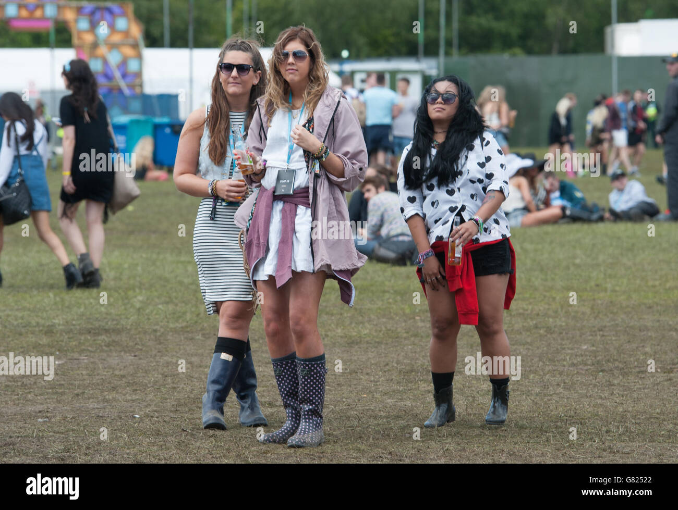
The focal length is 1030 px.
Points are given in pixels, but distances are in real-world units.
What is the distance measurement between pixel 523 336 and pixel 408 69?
2859 centimetres

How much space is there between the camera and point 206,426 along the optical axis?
4.92 metres

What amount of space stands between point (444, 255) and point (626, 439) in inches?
46.5

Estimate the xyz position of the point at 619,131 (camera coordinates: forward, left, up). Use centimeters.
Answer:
(2516, -683, 301)

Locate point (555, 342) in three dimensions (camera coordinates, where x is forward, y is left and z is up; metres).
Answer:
(7.24, -1.52, -0.61)

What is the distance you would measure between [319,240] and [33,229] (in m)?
11.6

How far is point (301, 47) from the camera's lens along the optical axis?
4.57 meters

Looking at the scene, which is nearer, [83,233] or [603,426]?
[603,426]

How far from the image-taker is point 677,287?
9.48 meters

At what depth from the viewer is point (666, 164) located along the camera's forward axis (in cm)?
1524

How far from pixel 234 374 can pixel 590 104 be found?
35.6 meters

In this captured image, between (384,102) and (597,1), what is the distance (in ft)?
166

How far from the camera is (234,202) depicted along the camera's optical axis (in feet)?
16.3

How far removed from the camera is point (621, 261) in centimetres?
1123

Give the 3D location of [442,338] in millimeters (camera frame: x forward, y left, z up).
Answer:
(5055, -507, -409)

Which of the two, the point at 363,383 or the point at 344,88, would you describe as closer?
the point at 363,383

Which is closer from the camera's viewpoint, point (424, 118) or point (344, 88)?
point (424, 118)

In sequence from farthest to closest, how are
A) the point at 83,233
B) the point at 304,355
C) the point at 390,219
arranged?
the point at 83,233
the point at 390,219
the point at 304,355

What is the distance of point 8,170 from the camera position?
9.48 meters

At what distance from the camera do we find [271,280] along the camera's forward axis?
4641mm

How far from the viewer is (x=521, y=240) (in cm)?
1303

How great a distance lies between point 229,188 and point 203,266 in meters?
0.45

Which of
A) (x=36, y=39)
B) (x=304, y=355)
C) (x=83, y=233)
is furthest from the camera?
(x=36, y=39)
